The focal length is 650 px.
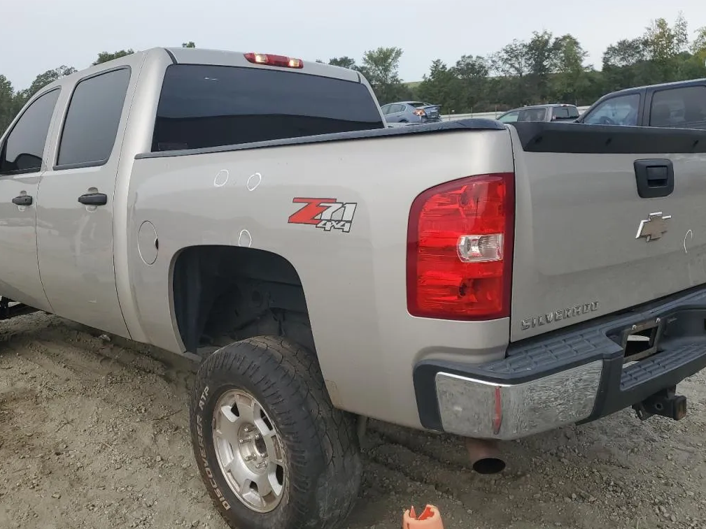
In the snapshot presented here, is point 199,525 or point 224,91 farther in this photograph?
point 224,91

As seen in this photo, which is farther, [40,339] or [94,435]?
[40,339]

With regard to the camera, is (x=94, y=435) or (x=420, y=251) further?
(x=94, y=435)

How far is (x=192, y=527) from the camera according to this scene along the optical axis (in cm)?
270

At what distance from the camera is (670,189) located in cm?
244

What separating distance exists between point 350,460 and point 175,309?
41.5 inches

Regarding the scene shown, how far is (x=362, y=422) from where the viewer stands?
2.48 meters

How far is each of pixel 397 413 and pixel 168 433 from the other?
1.92m

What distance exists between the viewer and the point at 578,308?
2161mm

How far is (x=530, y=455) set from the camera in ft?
10.4

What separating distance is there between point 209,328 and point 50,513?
3.55 ft

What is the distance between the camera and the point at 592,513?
8.93 feet

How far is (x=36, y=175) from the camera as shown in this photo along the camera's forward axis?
375 cm

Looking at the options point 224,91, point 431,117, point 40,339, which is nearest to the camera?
point 224,91

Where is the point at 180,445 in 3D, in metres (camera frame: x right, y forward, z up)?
(-0.91, 3.40, -0.96)

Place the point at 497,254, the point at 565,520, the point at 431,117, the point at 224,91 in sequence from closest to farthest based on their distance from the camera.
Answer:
the point at 497,254 < the point at 565,520 < the point at 224,91 < the point at 431,117

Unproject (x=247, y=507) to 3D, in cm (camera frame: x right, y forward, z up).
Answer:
(-42, 252, -96)

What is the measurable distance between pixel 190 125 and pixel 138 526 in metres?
1.91

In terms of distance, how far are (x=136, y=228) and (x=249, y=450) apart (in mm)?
1122

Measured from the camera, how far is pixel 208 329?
3170 mm

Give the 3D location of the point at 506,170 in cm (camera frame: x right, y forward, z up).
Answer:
(43, 186, 26)

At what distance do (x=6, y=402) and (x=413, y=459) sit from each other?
264 centimetres

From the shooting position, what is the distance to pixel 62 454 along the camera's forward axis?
10.9 ft
